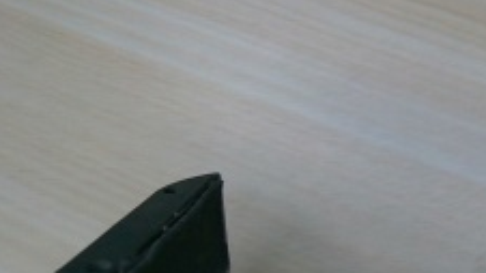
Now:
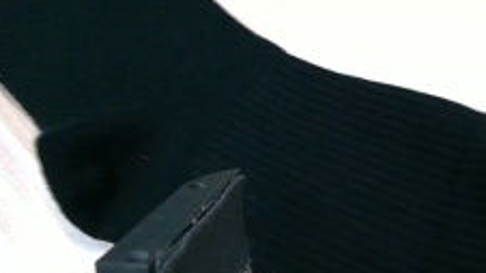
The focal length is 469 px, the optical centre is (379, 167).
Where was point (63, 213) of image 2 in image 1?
out of view
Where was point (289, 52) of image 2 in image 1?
out of view
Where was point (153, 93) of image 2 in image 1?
out of view
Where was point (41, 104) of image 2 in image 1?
out of view
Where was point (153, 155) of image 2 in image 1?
out of view
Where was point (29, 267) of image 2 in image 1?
out of view
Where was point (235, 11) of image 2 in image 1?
out of view
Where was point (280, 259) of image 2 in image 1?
out of view
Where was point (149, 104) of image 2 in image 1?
out of view
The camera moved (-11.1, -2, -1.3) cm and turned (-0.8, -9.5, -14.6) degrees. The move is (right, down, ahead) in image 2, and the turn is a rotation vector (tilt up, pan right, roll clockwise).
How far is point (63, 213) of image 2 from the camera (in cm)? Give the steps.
In image 1: out of view, so can't triangulate
Depth ≈ 15.0 cm
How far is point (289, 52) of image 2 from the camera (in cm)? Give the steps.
In image 1: out of view, so can't triangulate
Depth ≈ 17.6 cm
